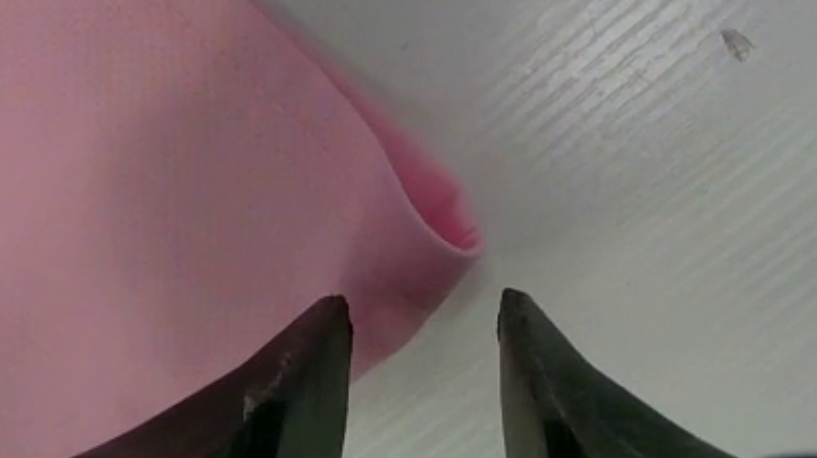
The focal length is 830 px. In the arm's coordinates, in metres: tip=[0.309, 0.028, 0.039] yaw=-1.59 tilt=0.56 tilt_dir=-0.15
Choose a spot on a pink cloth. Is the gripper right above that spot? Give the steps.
Pink cloth: at (68, 175)
Spot straight below the gripper: (421, 284)
Gap right in the picture: about -0.062 m
Gap up in the picture: about 0.025 m
Picture right, in the arm's axes = (cos(yaw), sin(yaw)) = (cos(-1.59), sin(-1.59)) = (-0.019, -1.000)
Picture up, in the arm's axes = (-sin(yaw), cos(yaw)) = (1.000, -0.019)
Move = gap right * picture right + gap up * picture up = -0.062 * (-0.019, -1.000) + 0.025 * (1.000, -0.019) = (0.026, 0.062) m
New position = tip + move = (0.309, 0.028) + (0.026, 0.062) = (0.335, 0.090) m
Length of the move = sqrt(0.026^2 + 0.062^2) = 0.067 m
Lined up (within 0.02 m)? 0.067 >= 0.02, so no
